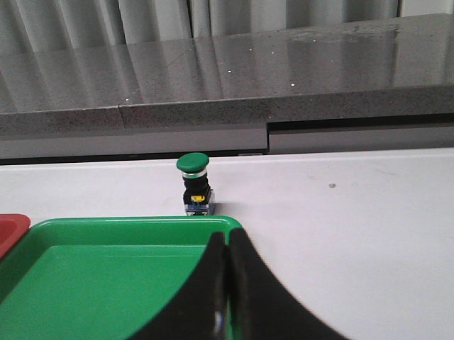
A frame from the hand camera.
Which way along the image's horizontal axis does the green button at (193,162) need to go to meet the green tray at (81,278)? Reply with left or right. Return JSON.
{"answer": "left"}
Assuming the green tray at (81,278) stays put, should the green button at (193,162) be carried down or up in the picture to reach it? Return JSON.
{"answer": "down"}
